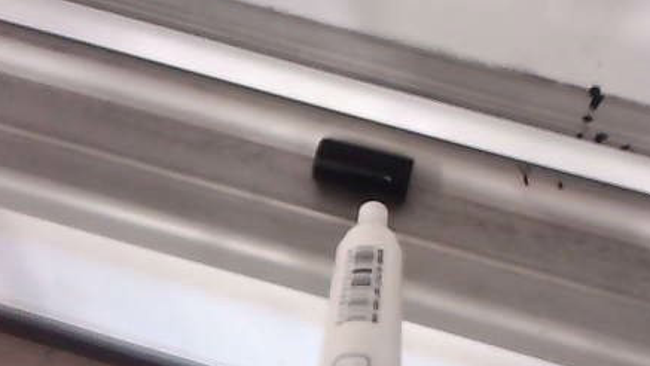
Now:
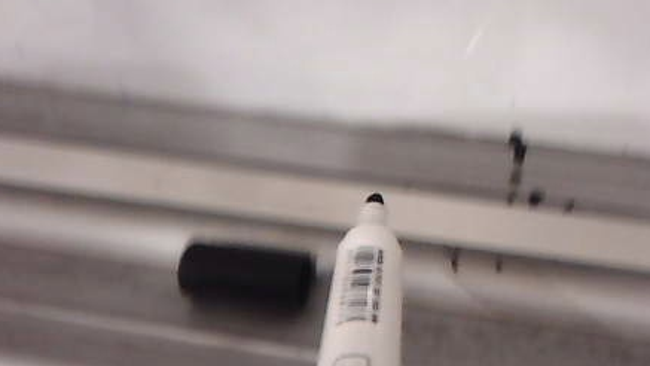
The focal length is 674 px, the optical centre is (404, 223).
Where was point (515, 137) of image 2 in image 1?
[595, 87]
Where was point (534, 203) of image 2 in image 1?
[598, 141]
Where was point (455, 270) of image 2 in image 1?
[527, 184]
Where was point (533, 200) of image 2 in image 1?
[598, 139]
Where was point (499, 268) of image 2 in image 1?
[560, 187]
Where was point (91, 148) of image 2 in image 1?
[238, 46]
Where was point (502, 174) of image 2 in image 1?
[577, 116]
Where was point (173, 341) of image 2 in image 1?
[313, 217]
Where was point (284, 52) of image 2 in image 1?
out of view
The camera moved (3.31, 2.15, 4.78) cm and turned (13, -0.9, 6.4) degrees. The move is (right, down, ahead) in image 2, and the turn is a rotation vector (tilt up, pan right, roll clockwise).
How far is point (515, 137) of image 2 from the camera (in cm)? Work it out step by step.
Same point in image 1: (595, 87)
Lens distortion: small
Without the rotation = (595, 87) rotated by (-13, 0.9, -6.4) degrees = (594, 221)
Disparity in y = 221 − 137 = 84 px
Pixels from centre = 221 − 223 = -2 px
Depth = (focal length × move down − pixels from centre × move ahead) ÷ disparity = (674 × 2.15 − (-2) × 4.78) ÷ 84 = (1449.1 − (-9.56)) ÷ 84 = 1458.66 ÷ 84 = 17.4 cm
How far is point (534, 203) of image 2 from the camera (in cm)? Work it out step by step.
Same point in image 1: (598, 141)
Lens distortion: small
Without the rotation = (598, 141) rotated by (-13, 0.9, -6.4) degrees = (607, 272)
Disparity in x = 607 − 534 = 73 px
Pixels from centre = 607 − 404 = 203 px
Depth = (focal length × move right − pixels from centre × move ahead) ÷ disparity = (674 × 3.31 − 203 × 4.78) ÷ 73 = (2230.94 − 970.34) ÷ 73 = 1260.6 ÷ 73 = 17.3 cm
